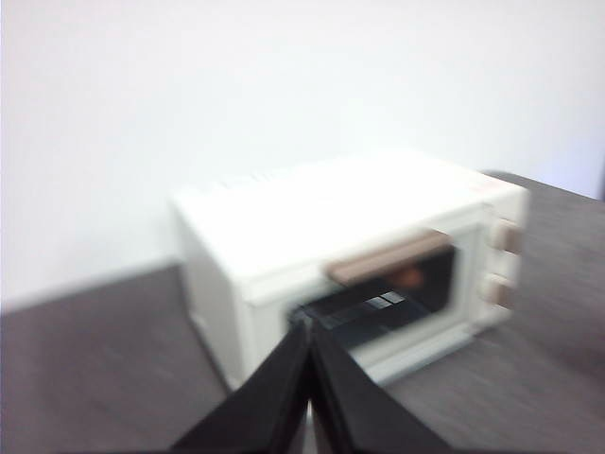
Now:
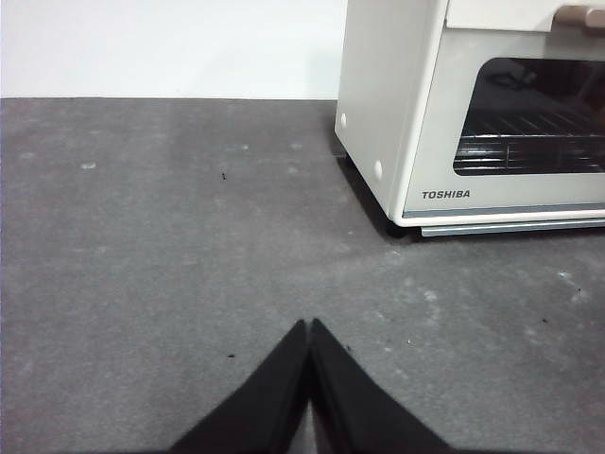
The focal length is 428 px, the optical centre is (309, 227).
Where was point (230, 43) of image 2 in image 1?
[71, 235]
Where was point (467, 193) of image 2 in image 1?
hidden
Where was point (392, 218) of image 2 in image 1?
hidden
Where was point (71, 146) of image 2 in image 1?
out of view
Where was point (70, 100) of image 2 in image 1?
out of view
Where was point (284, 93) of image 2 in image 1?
[136, 260]
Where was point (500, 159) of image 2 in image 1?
hidden
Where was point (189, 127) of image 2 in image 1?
[43, 335]
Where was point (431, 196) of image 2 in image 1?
hidden
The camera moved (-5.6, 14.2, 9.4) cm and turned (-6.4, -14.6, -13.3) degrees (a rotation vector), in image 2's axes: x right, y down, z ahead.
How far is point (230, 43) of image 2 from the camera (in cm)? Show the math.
In image 1: (71, 235)
Lens distortion: small
Corrected for the turn = (71, 235) rotated by (6.4, 14.6, 13.3) degrees = (205, 150)
Shift in y = 150 − 43 = 107 px
Pixels from centre = 150 − 227 = -77 px
Depth = (focal length × move down − pixels from centre × move ahead) ÷ shift = (428 × 14.2 − (-77) × 9.4) ÷ 107 = (6077.6 − (-723.8)) ÷ 107 = 6801.4 ÷ 107 = 63.6 cm
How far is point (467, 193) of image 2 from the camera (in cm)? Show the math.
In image 1: hidden, so can't triangulate
Estimated depth ≈ 34.7 cm
